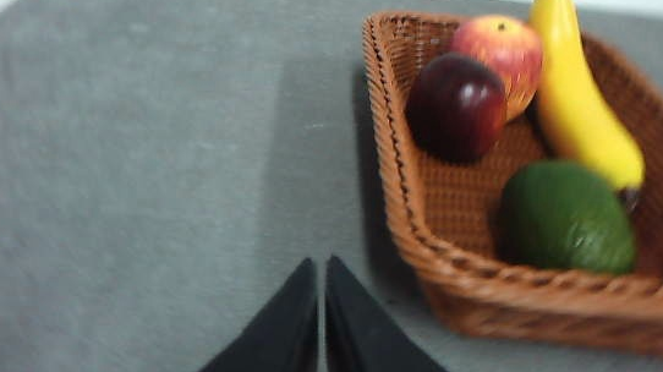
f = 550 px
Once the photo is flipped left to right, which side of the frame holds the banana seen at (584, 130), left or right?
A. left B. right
A.
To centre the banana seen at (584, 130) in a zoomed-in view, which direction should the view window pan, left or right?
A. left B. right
B.
